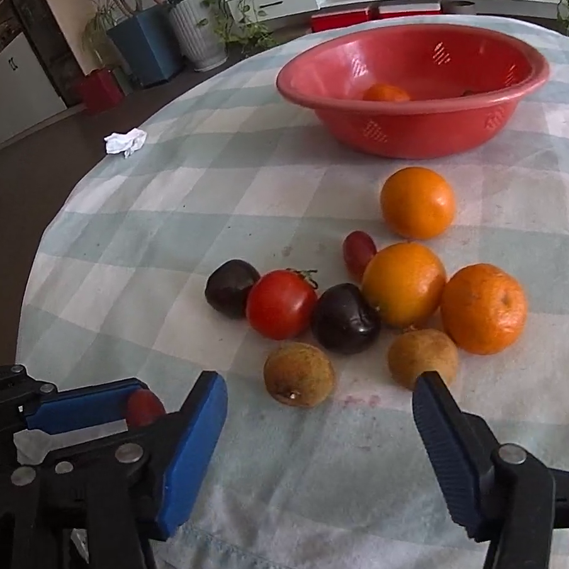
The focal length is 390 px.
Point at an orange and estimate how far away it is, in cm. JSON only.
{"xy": [484, 308], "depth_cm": 13.6}
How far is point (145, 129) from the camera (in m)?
0.42
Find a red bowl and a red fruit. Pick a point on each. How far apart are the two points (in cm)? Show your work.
Red bowl: at (467, 77), depth ~ 28.2 cm
Red fruit: at (282, 299), depth ~ 17.0 cm
Gap in the image plane ~ 23.4 cm
Depth gap = 28.2 - 17.0 = 11.2 cm
Total distance = sqrt(gap in the image plane**2 + depth gap**2) = sqrt(23.4**2 + 11.2**2) = 25.9 cm
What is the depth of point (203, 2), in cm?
175.8
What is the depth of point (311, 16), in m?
1.84
